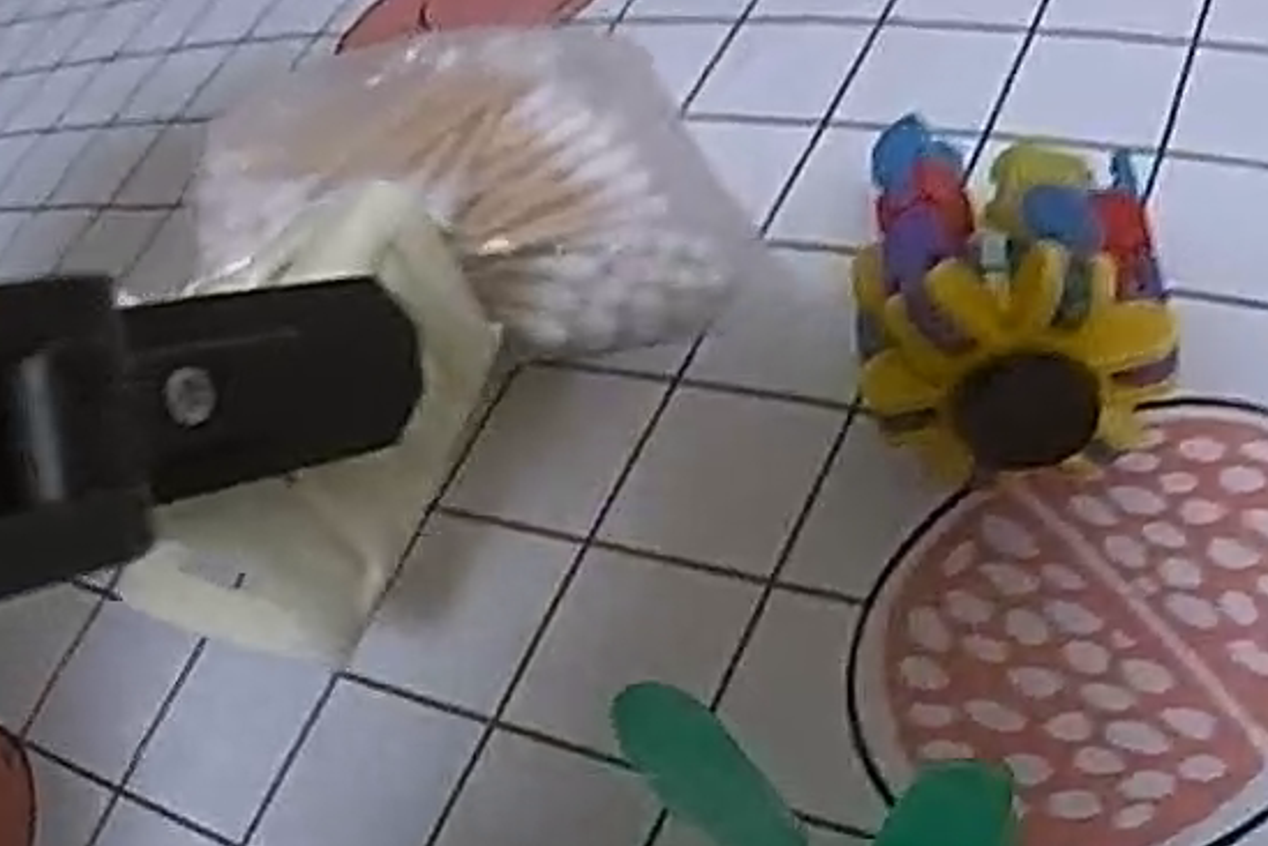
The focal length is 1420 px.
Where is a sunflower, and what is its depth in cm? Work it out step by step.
Position in the image: (1035, 366)
Opposite edges: (860, 367), (1177, 354)
Apparent size = √((1177 - 860)² + (367 - 354)²) = 317 px
Physical size ≈ 3.7 cm
Depth = focal length · physical size / apparent size = 1420 · 3.7 / 317 = 16.6 cm
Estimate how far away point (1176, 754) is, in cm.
15.7
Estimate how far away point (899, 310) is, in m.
0.159
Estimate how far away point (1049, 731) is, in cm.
16.3
